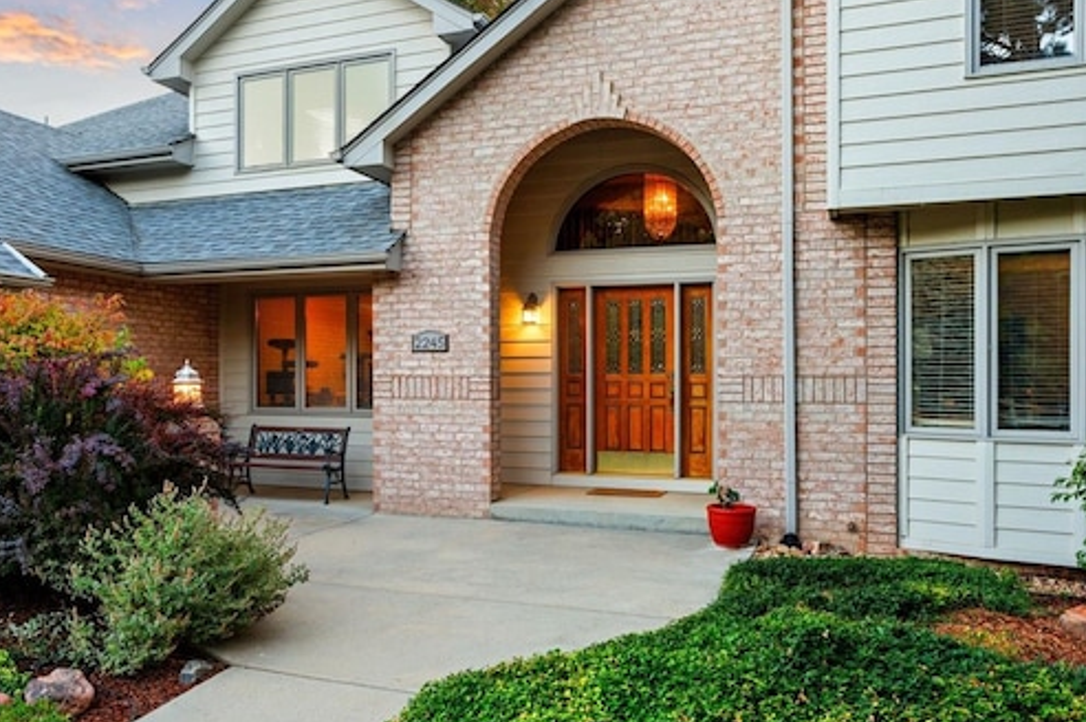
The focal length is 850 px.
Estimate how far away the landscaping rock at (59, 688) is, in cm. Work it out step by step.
Opposite edges: (29, 681), (94, 699)
Real size: about 33.2 cm
Size in the image = sqrt((94 - 29)^2 + (699 - 681)^2) = 67 px
Distance = focal length * real size / size in the image = 850 * 33.2 / 67 = 421.2 cm
